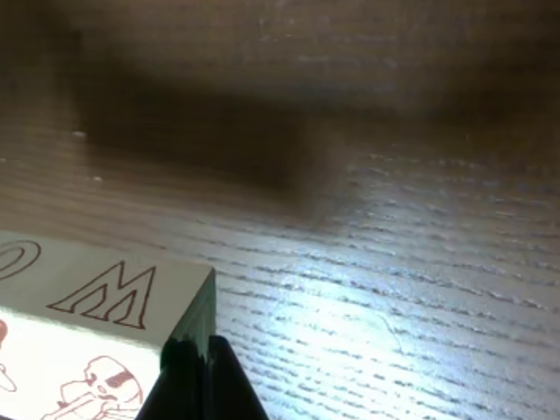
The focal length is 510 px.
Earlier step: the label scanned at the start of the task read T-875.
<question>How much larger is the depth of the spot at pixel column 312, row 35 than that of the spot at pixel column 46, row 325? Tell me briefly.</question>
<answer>It's 5.3 cm deeper.</answer>
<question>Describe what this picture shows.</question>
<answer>A white box printed with reddish-brown letters and drawings sits beside dark gripper tips on a brown wood-grain surface, with a bright patch of light and a dark shadow across it.</answer>
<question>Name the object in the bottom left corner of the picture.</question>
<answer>It is a white box with reddish-brown lettering and a cartoon-like drawing on it.</answer>
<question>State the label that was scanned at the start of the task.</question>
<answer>The label scanned at the start was T-875.</answer>
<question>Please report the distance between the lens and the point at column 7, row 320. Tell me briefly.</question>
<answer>9.2 cm or so.</answer>
